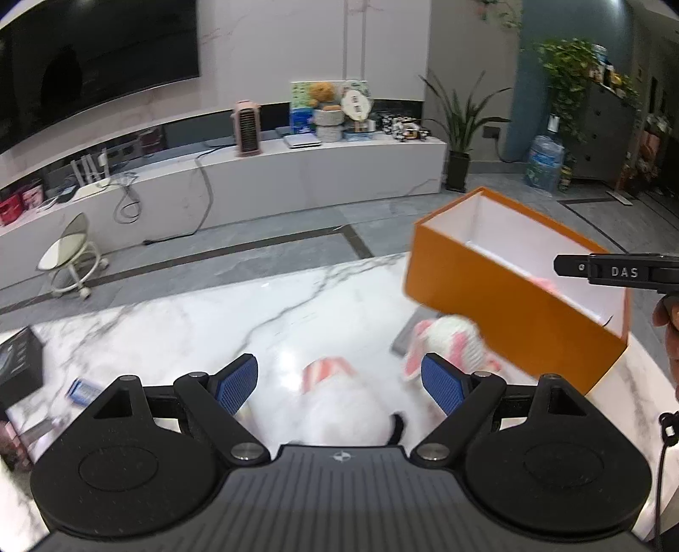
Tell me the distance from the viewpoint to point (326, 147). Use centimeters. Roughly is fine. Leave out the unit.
135

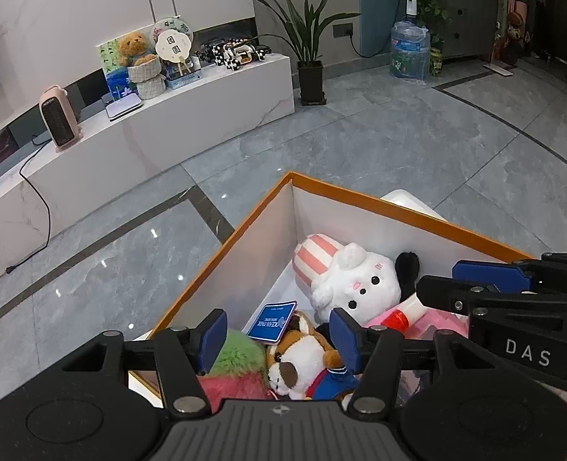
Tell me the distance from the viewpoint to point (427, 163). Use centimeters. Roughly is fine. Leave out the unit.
112

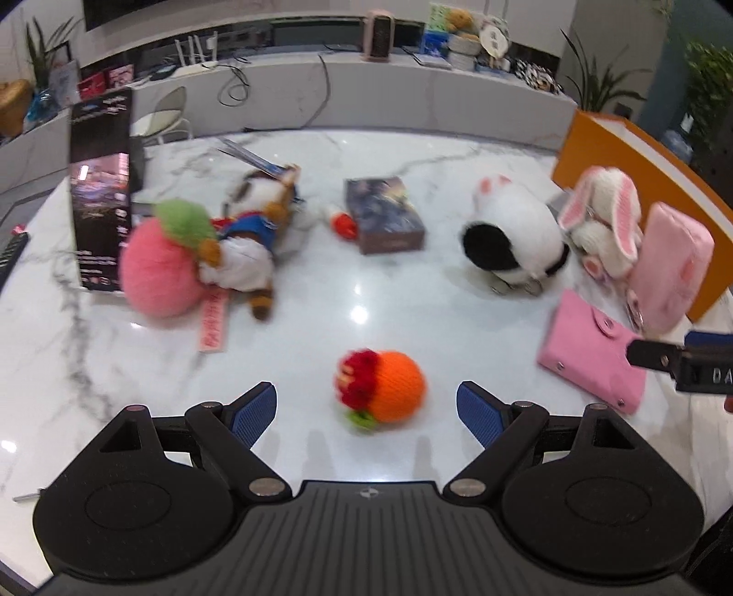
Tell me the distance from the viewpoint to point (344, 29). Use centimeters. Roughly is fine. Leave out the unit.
120

